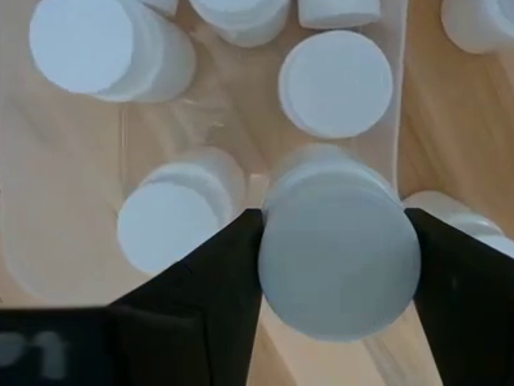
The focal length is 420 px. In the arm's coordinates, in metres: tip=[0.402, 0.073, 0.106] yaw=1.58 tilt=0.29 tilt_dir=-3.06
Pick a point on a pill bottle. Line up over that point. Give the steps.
Pill bottle: pixel (336, 250)
Going straight down, the gripper lands at: (339, 229)
Error right in the image ≈ -0.001 m
Error up in the image ≈ 0.001 m
Image right, in the arm's axes = (cos(yaw), sin(yaw)) = (cos(1.58), sin(1.58)) = (-0.009, 1.000)
Image up, in the arm's axes = (-sin(yaw), cos(yaw)) = (-1.000, -0.009)
Move = error right × image right + error up × image up = -0.001 × (-0.009, 1.000) + 0.001 × (-1.000, -0.009) = (-0.001, -0.001) m
Goal = tip + move = (0.402, 0.073) + (-0.001, -0.001) = (0.401, 0.072) m
Distance to move = √((-0.001)² + (-0.001)²) = 0.001 m
Lined up already (within 0.02 m)? 0.001 < 0.02, so yes
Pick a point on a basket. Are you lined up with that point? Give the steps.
Basket: pixel (3, 152)
Going straight down, the gripper lands at: (339, 229)
Error right in the image ≈ -0.166 m
Error up in the image ≈ 0.016 m
Image right, in the arm's axes = (cos(yaw), sin(yaw)) = (cos(1.58), sin(1.58)) = (-0.009, 1.000)
Image up, in the arm's axes = (-sin(yaw), cos(yaw)) = (-1.000, -0.009)
Move = error right × image right + error up × image up = -0.166 × (-0.009, 1.000) + 0.016 × (-1.000, -0.009) = (-0.015, -0.166) m
Goal = tip + move = (0.402, 0.073) + (-0.015, -0.166) = (0.387, -0.093) m
Distance to move = √((-0.015)² + (-0.166)²) = 0.167 m
Lined up (within 0.02 m)? 0.167 ≥ 0.02, so no
